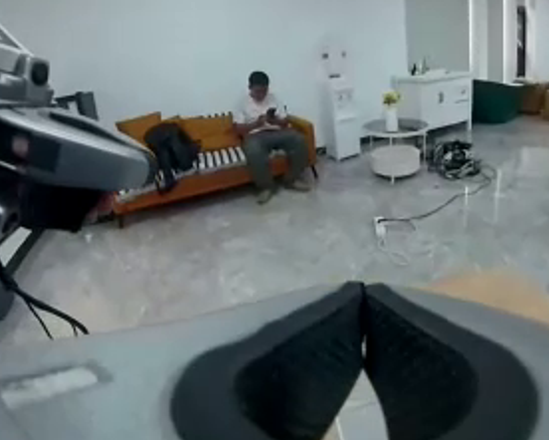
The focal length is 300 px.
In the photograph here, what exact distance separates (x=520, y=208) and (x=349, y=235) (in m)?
1.26

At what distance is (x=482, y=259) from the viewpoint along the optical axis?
1426mm

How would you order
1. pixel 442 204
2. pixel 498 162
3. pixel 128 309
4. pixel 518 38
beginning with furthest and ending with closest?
1. pixel 518 38
2. pixel 498 162
3. pixel 442 204
4. pixel 128 309

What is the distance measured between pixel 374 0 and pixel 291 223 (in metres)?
2.76

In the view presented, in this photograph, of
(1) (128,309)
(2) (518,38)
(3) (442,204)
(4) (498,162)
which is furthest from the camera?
(2) (518,38)

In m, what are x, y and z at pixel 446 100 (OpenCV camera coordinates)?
(2.084, -1.406, 3.040)

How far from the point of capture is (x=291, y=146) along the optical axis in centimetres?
249.2

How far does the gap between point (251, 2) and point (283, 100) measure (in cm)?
105.7

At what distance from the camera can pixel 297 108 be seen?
3083 millimetres

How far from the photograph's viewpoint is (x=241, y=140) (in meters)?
2.76

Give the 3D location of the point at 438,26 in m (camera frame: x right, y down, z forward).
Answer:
(2.188, -2.612, 3.099)

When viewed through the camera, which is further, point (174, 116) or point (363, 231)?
point (174, 116)

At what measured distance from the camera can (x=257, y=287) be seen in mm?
1702

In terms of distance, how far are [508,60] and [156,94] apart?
5567 mm

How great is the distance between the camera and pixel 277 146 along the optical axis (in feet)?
8.31

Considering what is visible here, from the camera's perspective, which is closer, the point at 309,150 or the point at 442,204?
the point at 442,204

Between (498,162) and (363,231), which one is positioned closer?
(363,231)

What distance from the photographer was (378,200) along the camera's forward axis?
89.24 inches

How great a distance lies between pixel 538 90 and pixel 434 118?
227.1 cm

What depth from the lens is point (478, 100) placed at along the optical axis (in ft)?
10.85

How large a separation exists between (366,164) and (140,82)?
235.4 cm

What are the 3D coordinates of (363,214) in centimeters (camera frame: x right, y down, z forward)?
(63.1, -2.7, 213.0)

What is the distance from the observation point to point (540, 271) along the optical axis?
47.26 inches
